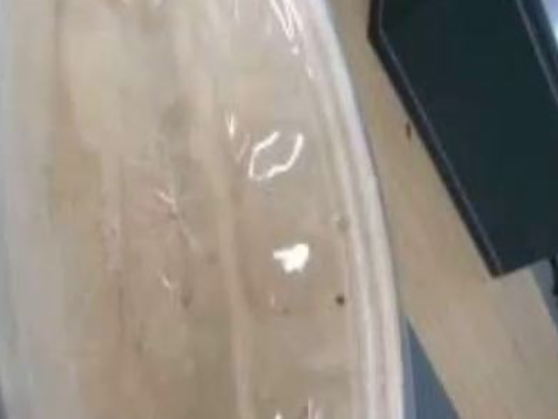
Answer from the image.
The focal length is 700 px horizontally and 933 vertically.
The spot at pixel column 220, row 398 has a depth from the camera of 7 inches.
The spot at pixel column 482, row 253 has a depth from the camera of 21 inches.
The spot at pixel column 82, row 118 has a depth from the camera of 7 inches.
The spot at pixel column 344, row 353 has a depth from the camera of 8 inches.
